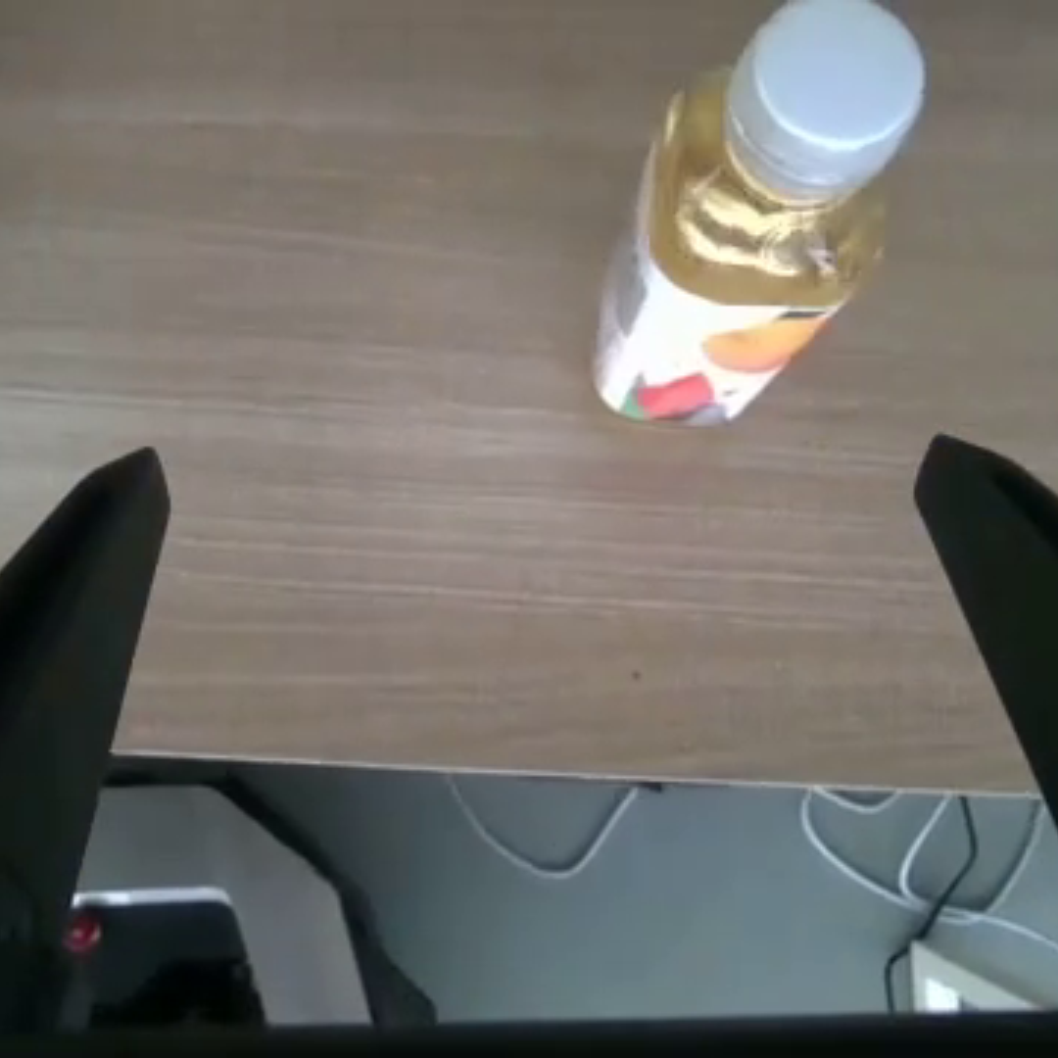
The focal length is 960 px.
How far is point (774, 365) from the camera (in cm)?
31.3
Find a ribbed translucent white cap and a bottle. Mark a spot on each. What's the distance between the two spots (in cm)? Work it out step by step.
Ribbed translucent white cap: at (830, 72), depth ≈ 22.0 cm
Bottle: at (745, 260), depth ≈ 25.9 cm
Difference across the image ≈ 3.4 cm
Depth difference = 25.9 − 22.0 = 3.9 cm
Distance = √(difference across the image² + depth difference²) = √(3.4² + 3.9²) = 5.2 cm
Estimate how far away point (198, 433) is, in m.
0.383
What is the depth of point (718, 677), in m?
0.367
